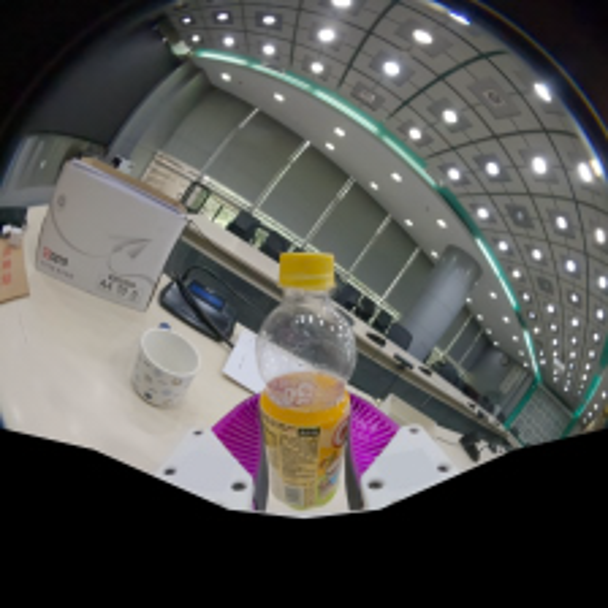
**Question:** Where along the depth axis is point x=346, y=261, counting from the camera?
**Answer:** 18.5 feet.

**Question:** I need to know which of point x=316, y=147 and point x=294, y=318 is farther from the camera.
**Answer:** Point x=316, y=147.

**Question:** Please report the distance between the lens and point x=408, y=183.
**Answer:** 11.1 feet.

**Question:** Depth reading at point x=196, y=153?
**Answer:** 12.5 feet.

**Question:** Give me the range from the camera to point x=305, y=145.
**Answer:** 14.1 feet.

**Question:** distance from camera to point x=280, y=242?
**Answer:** 15.4 feet.

